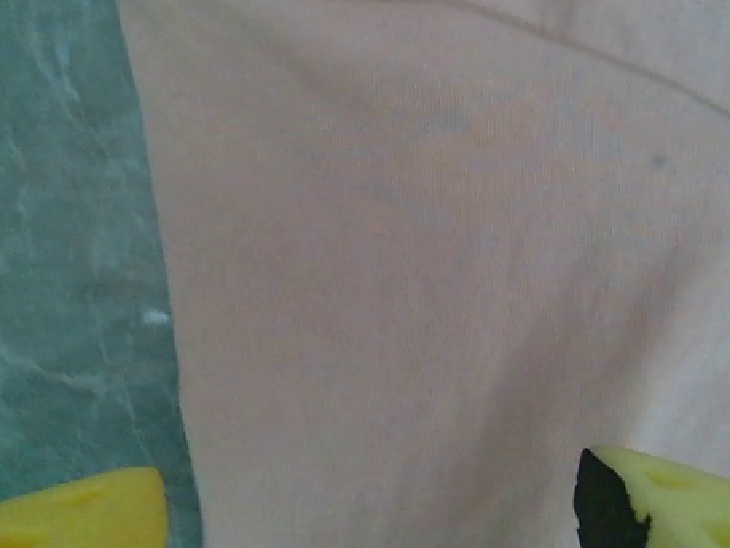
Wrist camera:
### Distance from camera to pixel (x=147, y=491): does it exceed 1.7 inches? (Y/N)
Y.

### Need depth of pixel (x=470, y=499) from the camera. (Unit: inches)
Around 6 inches.

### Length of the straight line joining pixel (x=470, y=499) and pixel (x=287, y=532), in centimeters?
Around 4 centimeters.

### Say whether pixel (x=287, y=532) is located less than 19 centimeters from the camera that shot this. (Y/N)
Y.

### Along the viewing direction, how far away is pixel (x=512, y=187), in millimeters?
Around 133 millimeters.

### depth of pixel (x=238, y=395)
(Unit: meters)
Around 0.14 meters.

